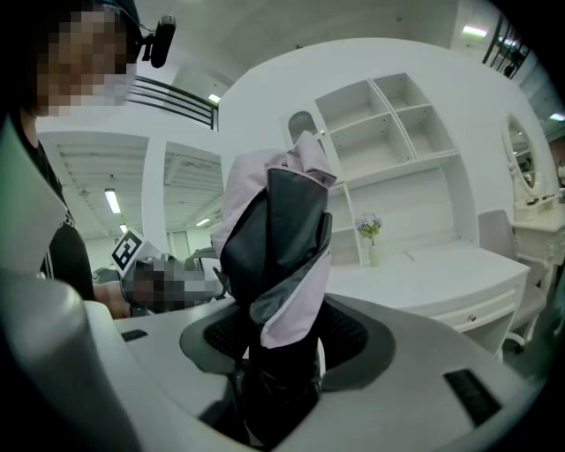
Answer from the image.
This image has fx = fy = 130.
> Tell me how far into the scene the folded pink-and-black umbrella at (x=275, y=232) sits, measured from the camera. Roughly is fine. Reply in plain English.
Measured from the camera, the folded pink-and-black umbrella at (x=275, y=232) is 8 cm away.
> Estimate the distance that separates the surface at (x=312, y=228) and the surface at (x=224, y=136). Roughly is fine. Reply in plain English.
Measured in 3D, the distance from the surface at (x=312, y=228) to the surface at (x=224, y=136) is 234 cm.
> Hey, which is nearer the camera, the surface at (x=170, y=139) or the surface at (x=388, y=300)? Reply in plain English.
In this photo, of the surface at (x=170, y=139) and the surface at (x=388, y=300), the one closer to the camera is the surface at (x=388, y=300).
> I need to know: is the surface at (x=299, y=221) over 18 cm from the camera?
no
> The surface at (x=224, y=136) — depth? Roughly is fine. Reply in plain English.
The estimated depth of the surface at (x=224, y=136) from the camera is 173 cm.
